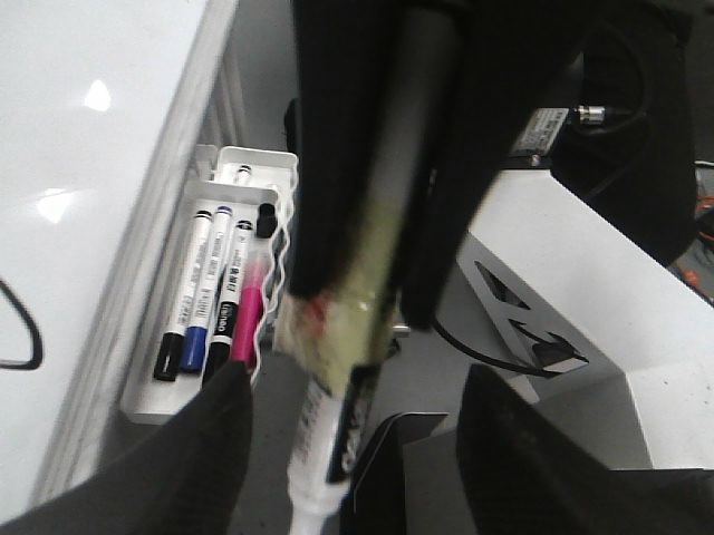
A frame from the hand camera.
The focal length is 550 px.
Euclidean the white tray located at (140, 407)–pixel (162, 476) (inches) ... 13
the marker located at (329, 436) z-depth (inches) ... 5
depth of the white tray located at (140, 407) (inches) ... 14
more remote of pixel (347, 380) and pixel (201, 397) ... pixel (347, 380)
